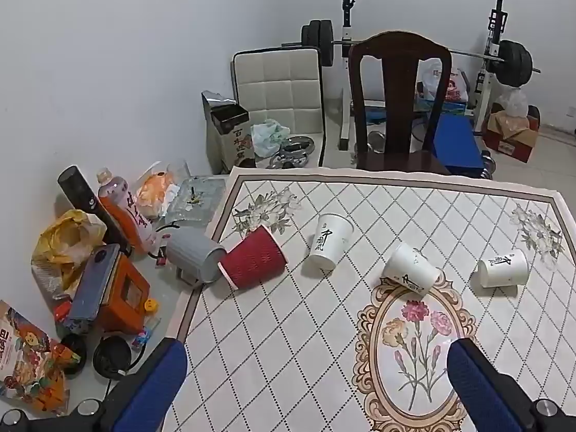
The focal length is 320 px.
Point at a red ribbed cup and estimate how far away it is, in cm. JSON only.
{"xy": [253, 262], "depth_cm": 55.3}
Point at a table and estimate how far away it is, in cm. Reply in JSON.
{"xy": [292, 414], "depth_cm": 44.1}
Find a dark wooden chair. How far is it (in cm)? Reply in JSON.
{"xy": [395, 104], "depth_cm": 119.0}
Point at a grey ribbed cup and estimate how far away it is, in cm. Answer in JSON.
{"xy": [194, 255], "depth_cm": 55.2}
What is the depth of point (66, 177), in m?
0.461
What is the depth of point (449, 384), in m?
0.445
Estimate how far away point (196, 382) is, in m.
0.478
